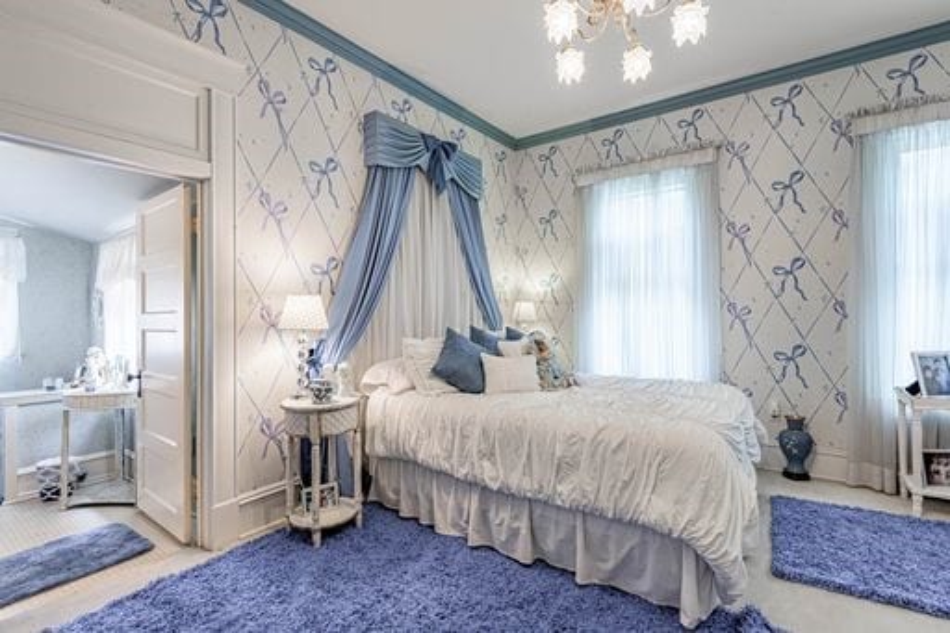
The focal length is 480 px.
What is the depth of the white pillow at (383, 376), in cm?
307.4
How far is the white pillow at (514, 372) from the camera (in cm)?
305.3
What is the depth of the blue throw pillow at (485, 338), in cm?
345.8
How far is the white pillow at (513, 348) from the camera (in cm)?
329.7
